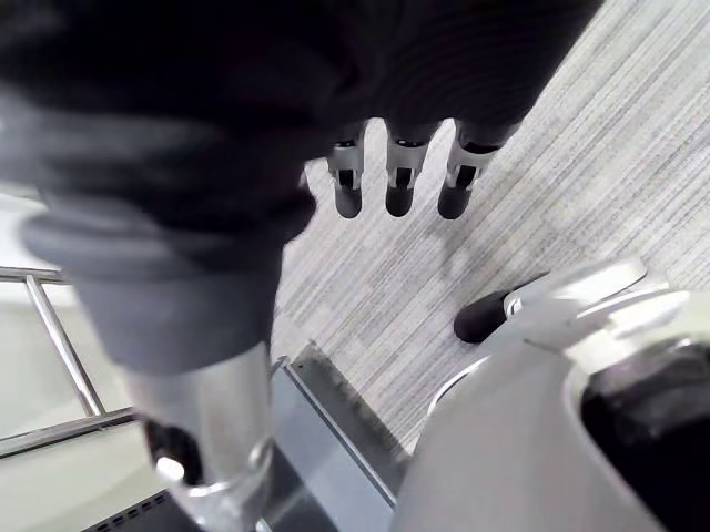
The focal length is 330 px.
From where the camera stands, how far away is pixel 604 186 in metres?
0.513

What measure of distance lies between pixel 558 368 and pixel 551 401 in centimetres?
1.6

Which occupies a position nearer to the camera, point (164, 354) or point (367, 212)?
point (164, 354)

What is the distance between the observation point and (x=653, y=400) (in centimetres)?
11.0

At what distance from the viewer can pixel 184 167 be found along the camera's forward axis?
0.047m

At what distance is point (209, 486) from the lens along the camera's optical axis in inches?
3.00

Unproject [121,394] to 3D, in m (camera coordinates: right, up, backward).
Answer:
(-0.490, -0.254, -0.734)

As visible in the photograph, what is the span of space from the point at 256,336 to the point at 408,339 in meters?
0.584

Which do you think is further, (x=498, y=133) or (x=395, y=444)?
(x=395, y=444)

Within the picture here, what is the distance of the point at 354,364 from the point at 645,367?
576 millimetres

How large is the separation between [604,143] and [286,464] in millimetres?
715

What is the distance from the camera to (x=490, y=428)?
0.334 feet

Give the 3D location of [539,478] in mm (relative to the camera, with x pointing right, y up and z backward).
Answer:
(46, -47, -78)

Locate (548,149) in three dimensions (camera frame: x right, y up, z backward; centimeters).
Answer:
(33.0, 21.0, -54.3)

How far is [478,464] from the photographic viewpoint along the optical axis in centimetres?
9.4

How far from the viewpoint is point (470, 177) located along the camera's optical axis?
0.499 feet

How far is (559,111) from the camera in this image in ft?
1.765

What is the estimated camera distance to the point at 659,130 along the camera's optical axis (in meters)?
0.486

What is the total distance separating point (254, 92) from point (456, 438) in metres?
0.111

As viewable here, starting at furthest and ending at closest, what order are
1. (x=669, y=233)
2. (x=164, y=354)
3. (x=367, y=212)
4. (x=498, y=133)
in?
(x=367, y=212) > (x=669, y=233) > (x=498, y=133) > (x=164, y=354)

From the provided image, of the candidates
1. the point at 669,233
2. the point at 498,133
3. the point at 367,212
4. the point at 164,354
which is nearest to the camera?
the point at 164,354

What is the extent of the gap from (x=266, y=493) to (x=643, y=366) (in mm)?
130

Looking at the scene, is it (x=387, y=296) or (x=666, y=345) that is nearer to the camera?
(x=666, y=345)
